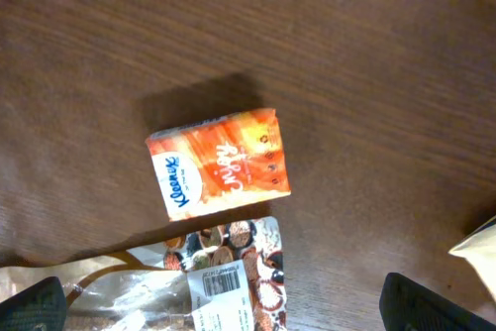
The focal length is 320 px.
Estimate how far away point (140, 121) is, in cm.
20.5
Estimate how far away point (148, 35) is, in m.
0.194
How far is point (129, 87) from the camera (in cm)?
20.1
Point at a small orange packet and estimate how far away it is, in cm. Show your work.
Pixel: (217, 155)
Edges: (158, 178), (282, 149)
Size in pixels = sqrt((282 - 158)^2 + (178 - 149)^2) = 127 px
Real size: about 7.3 cm
Distance = focal length * real size / size in pixels = 320 * 7.3 / 127 = 18.4 cm
